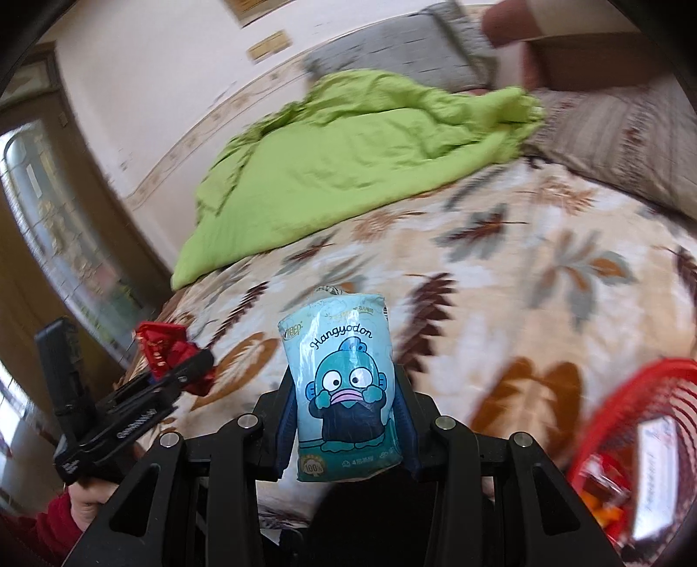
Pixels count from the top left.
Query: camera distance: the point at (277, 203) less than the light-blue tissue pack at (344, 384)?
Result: No
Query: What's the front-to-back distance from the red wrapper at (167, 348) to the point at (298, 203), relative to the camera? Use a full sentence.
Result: With the red wrapper at (167, 348) set to zero depth, the point at (298, 203) sits at 48.3 cm.
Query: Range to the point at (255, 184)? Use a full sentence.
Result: The z-distance from the camera to the point at (255, 184) is 71.3 cm.
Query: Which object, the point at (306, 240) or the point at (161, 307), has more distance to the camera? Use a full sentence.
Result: As for the point at (306, 240) and the point at (161, 307), the farther away is the point at (161, 307).
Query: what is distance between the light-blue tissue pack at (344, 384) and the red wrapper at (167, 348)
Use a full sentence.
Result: A straight line from the light-blue tissue pack at (344, 384) to the red wrapper at (167, 348) would be 17.9 cm long.
